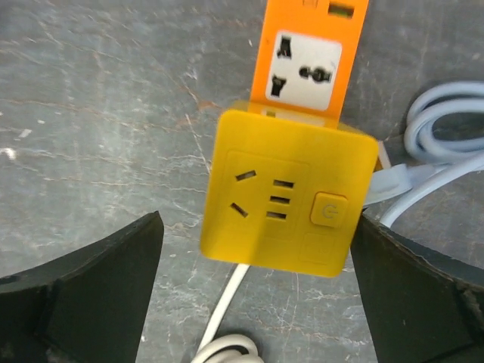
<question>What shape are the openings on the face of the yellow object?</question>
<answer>Narrow, straight slots</answer>
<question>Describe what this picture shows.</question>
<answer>A yellow block-shaped socket with dark slots sits between two dark gripper fingers above a grey, shiny surface, with an orange piece and pale cables nearby.</answer>
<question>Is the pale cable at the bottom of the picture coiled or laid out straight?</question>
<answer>It is coiled up at the bottom edge, with a straighter length leading up from the coil.</answer>
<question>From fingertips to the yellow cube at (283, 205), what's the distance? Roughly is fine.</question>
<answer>Looks like 0.03 m.</answer>
